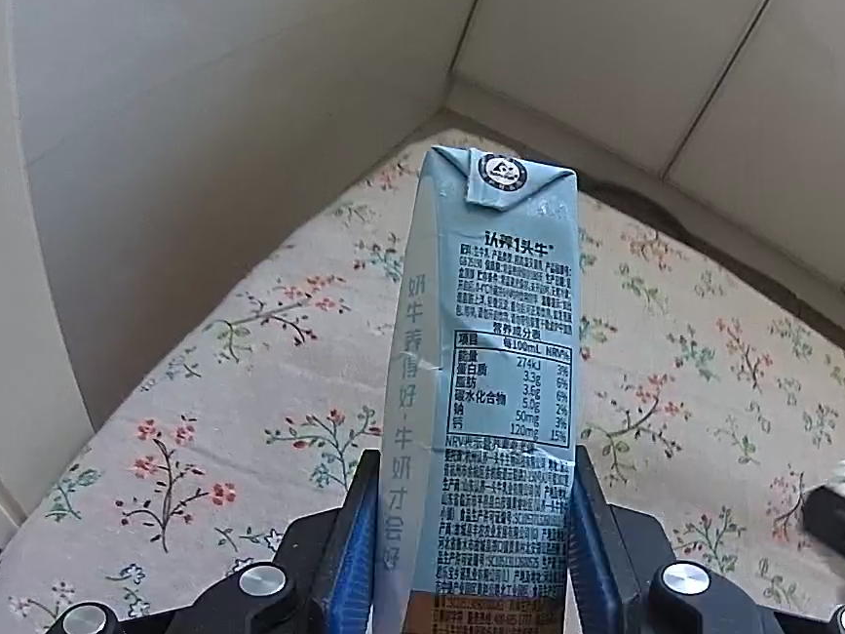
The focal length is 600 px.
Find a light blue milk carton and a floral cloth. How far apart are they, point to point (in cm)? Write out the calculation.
Light blue milk carton: at (485, 345), depth ≈ 10.3 cm
Floral cloth: at (718, 407), depth ≈ 34.8 cm
Gap in the image plane ≈ 15.5 cm
Depth gap = 34.8 − 10.3 = 24.5 cm
Distance = √(gap in the image plane² + depth gap²) = √(15.5² + 24.5²) = 29.0 cm
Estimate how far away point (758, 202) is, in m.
0.914
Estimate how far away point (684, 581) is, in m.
0.074
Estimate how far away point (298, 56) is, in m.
0.487
